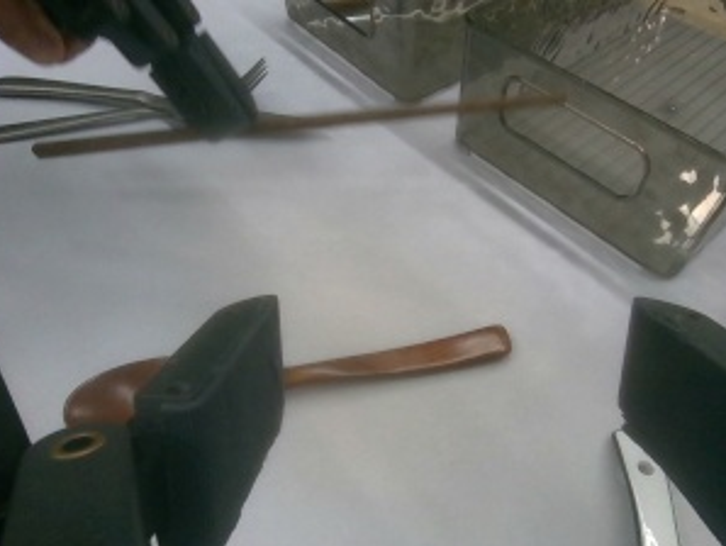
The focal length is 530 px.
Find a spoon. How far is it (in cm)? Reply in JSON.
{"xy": [101, 400], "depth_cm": 20.2}
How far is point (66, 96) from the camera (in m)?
0.34
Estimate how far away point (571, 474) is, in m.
0.21
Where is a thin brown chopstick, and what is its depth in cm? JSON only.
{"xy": [274, 123], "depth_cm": 32.1}
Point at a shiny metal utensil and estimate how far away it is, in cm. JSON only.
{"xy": [646, 478], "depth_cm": 19.8}
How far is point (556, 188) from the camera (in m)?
0.28
